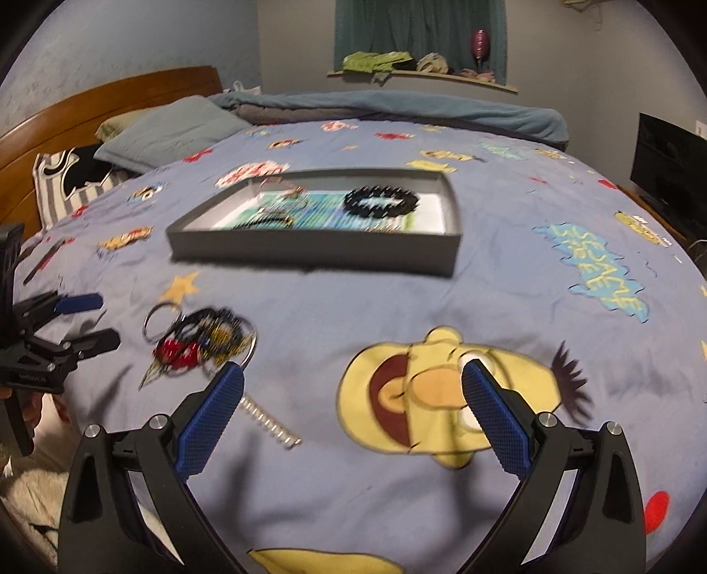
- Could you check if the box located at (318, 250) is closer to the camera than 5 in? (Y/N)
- N
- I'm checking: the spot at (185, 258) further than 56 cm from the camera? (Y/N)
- N
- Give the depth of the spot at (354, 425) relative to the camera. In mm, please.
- 131 mm
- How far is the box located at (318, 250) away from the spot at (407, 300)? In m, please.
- 0.080 m
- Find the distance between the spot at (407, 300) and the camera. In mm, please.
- 183 mm
